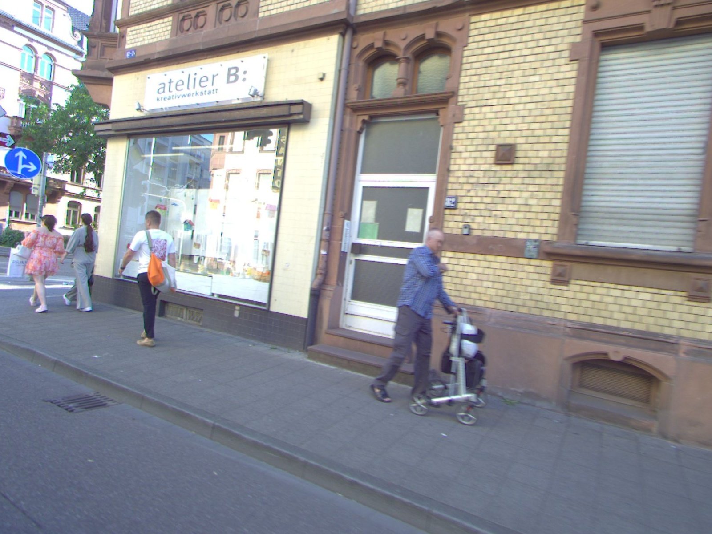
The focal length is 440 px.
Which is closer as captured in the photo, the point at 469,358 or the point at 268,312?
the point at 469,358

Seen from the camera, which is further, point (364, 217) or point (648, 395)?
point (364, 217)

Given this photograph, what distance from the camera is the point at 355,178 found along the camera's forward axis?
6356mm

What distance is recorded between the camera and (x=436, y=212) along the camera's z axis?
5.57 metres

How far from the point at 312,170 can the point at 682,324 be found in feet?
15.6

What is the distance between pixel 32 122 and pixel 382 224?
37.2 metres

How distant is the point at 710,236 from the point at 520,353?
2079 mm

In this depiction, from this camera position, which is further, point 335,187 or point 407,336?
point 335,187

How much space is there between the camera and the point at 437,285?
15.1ft

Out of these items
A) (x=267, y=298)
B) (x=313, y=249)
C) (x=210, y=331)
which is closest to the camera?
(x=313, y=249)

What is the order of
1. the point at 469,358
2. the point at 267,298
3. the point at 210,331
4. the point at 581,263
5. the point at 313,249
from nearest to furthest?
1. the point at 469,358
2. the point at 581,263
3. the point at 313,249
4. the point at 267,298
5. the point at 210,331

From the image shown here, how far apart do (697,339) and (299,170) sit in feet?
16.8

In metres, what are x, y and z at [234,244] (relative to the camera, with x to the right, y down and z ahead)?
(-2.20, -0.40, 7.99)

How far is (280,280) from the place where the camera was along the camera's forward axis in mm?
6557

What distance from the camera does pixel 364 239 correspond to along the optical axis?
20.8ft

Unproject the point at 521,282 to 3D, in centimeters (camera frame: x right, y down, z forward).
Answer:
(189, 17, 501)

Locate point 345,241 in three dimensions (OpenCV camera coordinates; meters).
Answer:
(-0.16, -0.35, 6.31)

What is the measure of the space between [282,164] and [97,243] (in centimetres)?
390

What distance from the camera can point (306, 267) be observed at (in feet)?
20.7

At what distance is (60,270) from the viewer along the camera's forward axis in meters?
8.02

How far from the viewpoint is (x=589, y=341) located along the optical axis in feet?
14.8

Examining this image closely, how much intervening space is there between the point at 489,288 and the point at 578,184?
57.0 inches

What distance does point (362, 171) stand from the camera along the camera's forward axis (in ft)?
21.1
